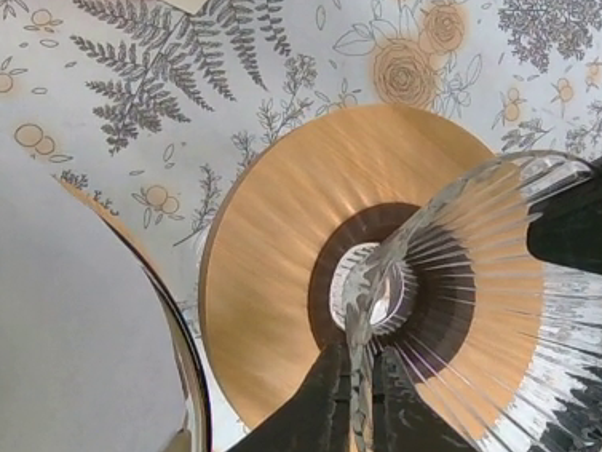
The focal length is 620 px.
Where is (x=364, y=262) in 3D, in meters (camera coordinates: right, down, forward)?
(0.020, 0.011, 0.188)

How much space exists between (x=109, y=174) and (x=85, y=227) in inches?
8.36

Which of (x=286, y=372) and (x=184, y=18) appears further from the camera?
(x=184, y=18)

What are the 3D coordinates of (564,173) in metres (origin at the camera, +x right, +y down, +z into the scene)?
(0.068, -0.014, 0.155)

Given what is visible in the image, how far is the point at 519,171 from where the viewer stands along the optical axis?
160 millimetres

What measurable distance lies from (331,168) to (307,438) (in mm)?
111

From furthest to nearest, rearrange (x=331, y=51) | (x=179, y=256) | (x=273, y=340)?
(x=331, y=51), (x=179, y=256), (x=273, y=340)

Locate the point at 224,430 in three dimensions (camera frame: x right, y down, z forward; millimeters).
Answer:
(-39, 105, 318)

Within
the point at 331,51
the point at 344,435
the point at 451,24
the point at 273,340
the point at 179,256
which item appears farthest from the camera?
the point at 451,24

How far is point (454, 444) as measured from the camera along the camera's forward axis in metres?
0.08

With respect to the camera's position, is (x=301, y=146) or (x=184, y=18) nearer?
(x=301, y=146)

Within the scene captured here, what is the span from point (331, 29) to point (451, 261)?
0.19 metres

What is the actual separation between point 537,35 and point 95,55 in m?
0.26

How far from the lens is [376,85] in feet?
1.16

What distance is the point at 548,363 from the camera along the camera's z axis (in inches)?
7.75

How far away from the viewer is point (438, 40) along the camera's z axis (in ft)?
1.21

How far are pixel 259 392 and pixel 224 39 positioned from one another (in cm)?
20.5

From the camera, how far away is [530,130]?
391 mm

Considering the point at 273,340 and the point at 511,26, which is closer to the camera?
the point at 273,340

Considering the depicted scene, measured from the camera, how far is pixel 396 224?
194 millimetres

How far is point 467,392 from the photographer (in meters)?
0.20

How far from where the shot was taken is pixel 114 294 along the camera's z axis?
0.337ft

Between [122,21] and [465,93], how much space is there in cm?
19.3
